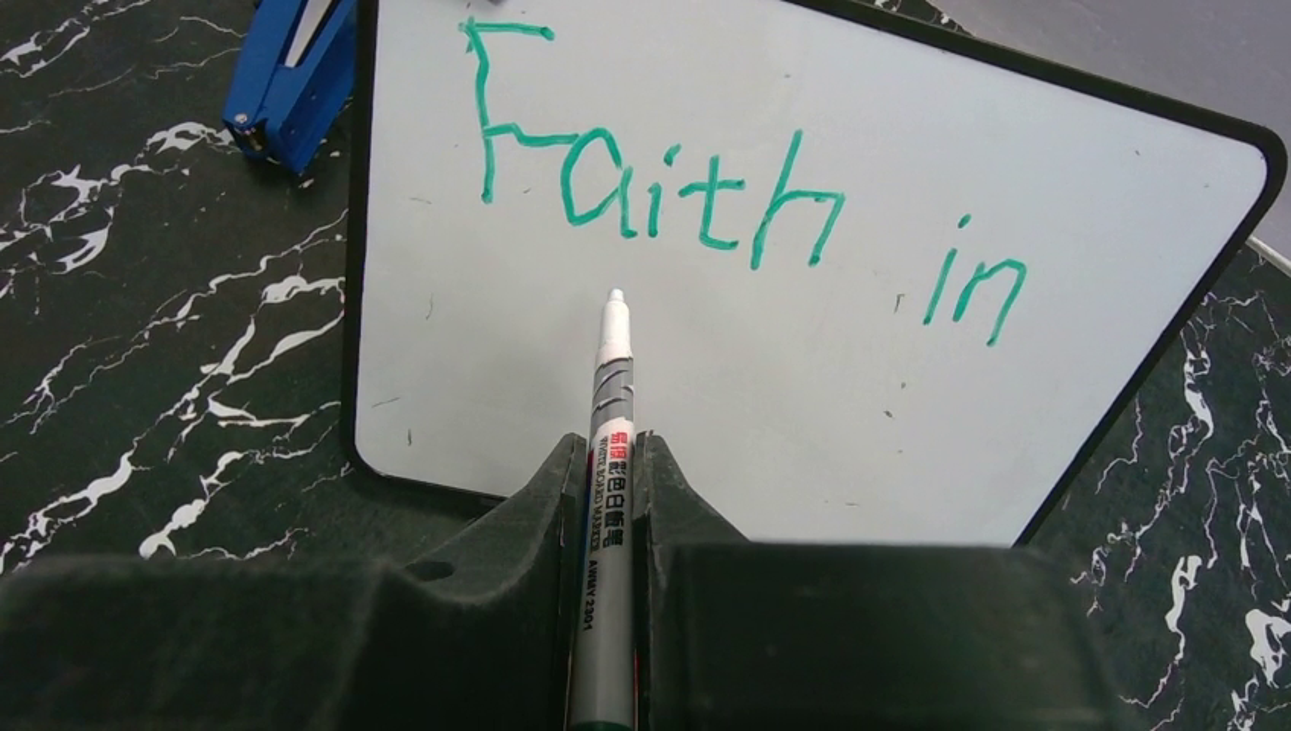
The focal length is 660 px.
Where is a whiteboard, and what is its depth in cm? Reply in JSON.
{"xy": [912, 239], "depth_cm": 22.4}
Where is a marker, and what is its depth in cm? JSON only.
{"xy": [603, 696], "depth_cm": 9.8}
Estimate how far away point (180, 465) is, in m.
0.279
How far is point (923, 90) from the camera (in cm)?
20.0
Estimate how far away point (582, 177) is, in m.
0.213
